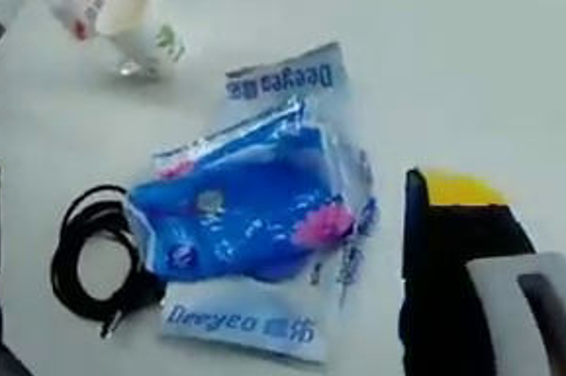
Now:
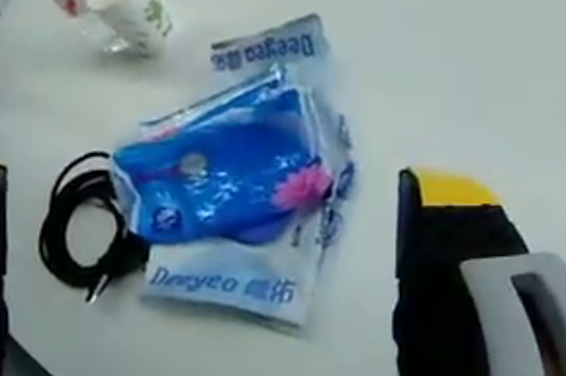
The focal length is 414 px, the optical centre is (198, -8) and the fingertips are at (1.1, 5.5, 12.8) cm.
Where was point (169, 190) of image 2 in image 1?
[185, 228]
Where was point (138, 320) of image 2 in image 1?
[155, 356]
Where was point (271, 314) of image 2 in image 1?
[291, 352]
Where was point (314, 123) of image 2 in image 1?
[335, 161]
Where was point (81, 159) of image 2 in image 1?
[92, 191]
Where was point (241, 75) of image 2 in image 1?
[258, 106]
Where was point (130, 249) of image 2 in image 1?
[145, 284]
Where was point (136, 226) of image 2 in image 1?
[151, 263]
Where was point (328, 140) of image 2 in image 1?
[349, 176]
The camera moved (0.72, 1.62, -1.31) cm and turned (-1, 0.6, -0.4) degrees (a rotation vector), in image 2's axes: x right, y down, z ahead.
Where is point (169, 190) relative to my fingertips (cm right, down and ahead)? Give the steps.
Match in image 1: (185, 228)
Lens distortion: too large to triangulate
Depth by eye ~ 24.9 cm
Right of the camera ~ -1.9 cm
Down from the camera ~ 13.0 cm
From the fingertips = (right, down, depth) - fingertips = (-1.9, 13.0, 24.9) - (1.1, 5.5, 12.8) = (-3.0, 7.5, 12.1) cm
Between the fingers? no
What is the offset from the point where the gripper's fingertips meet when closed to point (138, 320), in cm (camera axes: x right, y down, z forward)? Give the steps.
Match in image 1: (155, 356)
Lens distortion: too large to triangulate
Depth by eye ~ 20.6 cm
Right of the camera ~ -4.0 cm
Down from the camera ~ 21.5 cm
From the fingertips = (right, down, depth) - fingertips = (-4.0, 21.5, 20.6) - (1.1, 5.5, 12.8) = (-5.1, 16.0, 7.8) cm
Between the fingers? no
